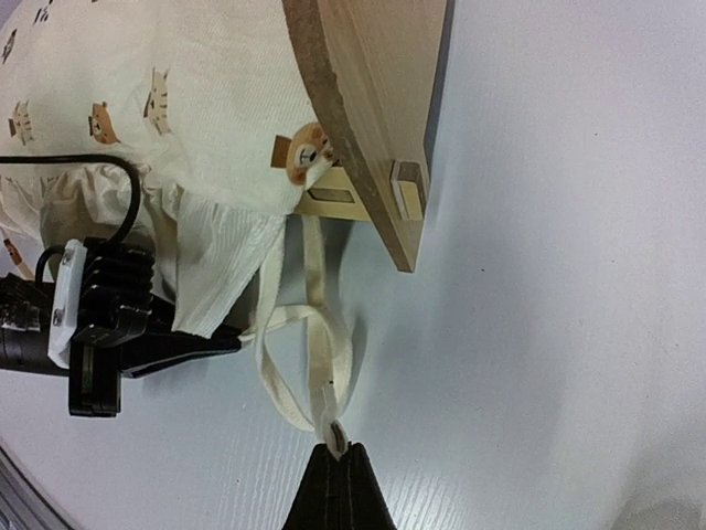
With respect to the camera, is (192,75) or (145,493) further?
(145,493)

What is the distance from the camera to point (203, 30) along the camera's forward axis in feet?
0.386

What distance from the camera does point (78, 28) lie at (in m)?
0.131

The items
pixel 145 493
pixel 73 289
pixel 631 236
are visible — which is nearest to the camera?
pixel 73 289

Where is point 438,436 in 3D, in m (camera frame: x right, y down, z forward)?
(0.052, 0.095, 0.192)

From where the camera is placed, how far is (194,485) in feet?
0.721

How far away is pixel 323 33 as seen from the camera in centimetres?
7.7

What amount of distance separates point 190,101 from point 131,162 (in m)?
0.069

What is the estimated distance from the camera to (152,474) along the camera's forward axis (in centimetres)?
23.1

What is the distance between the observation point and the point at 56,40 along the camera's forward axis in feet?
0.441

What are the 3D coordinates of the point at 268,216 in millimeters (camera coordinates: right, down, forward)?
(-32, -20, 153)

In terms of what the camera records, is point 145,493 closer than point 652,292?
No

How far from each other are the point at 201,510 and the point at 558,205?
1.027ft

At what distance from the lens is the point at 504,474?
175 millimetres

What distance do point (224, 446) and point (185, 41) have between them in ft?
0.760

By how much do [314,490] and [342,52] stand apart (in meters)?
0.104

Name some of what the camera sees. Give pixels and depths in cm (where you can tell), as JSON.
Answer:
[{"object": "upright headboard", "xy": [374, 99], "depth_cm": 11.8}, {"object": "cream tie", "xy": [312, 332]}]

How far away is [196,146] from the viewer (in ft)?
0.462
